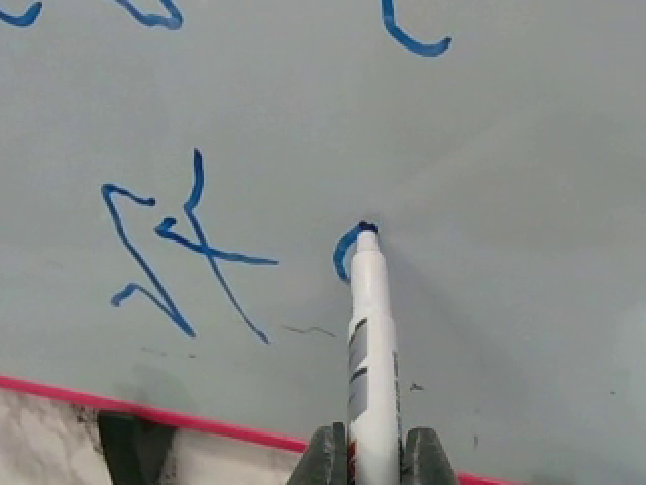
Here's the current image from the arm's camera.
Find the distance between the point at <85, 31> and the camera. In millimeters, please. 190
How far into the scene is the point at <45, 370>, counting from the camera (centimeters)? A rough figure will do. 28
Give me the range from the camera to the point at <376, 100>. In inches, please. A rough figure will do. 7
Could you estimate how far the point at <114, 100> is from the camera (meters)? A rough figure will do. 0.20
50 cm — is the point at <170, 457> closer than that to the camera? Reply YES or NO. YES
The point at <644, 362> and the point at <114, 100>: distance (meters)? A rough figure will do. 0.14
